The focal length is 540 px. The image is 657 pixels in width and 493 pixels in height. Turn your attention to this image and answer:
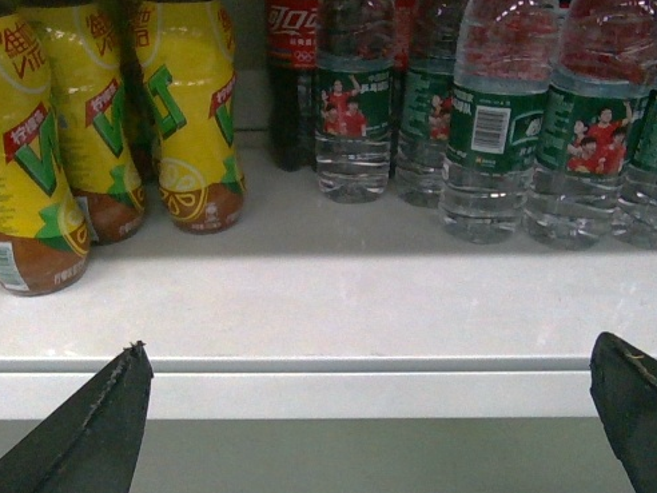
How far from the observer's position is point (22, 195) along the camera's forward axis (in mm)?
316

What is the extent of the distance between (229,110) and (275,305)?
0.15 metres

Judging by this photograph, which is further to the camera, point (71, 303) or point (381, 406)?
point (71, 303)

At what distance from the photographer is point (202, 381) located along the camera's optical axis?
30.1cm

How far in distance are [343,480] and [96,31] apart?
1.434ft

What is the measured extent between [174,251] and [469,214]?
223 mm

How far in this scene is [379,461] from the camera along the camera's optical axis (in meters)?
0.54

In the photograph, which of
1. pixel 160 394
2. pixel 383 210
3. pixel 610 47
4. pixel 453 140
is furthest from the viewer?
pixel 383 210

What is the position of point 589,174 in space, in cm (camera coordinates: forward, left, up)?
(37.2, -18.0, 5.0)

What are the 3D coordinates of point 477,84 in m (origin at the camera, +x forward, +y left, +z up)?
(0.359, -0.099, 0.108)

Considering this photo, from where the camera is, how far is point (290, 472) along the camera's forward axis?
52.6 cm

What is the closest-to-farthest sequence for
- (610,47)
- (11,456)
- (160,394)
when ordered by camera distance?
(11,456) < (160,394) < (610,47)

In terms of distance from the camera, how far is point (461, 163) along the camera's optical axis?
0.39 meters

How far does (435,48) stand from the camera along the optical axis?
0.40 meters

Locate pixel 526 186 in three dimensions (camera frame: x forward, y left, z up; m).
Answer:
(0.397, -0.146, 0.044)

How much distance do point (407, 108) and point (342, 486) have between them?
35.4 centimetres

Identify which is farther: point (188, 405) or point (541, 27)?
point (541, 27)

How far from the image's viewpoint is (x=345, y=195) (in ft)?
1.54

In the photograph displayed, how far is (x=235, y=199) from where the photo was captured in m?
0.42

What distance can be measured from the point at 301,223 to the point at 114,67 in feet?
0.59

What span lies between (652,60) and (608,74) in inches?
1.14

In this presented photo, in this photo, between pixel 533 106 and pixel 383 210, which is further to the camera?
pixel 383 210

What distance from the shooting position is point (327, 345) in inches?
12.45
